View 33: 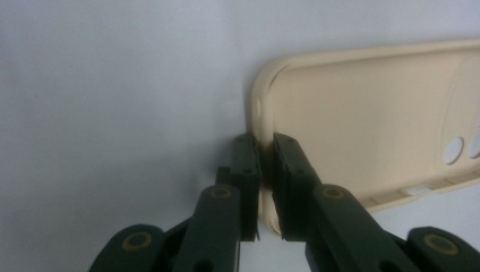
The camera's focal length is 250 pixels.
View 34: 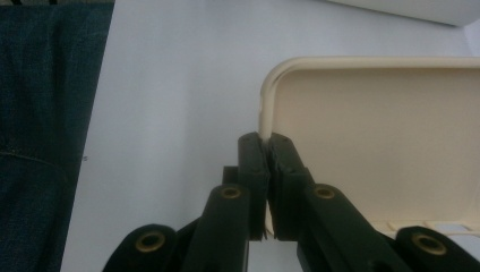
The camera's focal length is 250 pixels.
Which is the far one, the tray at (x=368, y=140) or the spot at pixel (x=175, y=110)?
spot at pixel (x=175, y=110)
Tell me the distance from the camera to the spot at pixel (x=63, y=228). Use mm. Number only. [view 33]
94
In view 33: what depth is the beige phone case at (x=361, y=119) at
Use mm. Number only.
105
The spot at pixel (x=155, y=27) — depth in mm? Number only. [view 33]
84
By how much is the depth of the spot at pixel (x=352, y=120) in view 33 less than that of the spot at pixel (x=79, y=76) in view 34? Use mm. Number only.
125
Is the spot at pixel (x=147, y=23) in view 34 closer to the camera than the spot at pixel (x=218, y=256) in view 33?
No
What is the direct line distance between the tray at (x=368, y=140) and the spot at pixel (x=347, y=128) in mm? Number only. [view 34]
13
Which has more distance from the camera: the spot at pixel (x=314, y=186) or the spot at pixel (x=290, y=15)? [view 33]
spot at pixel (x=290, y=15)
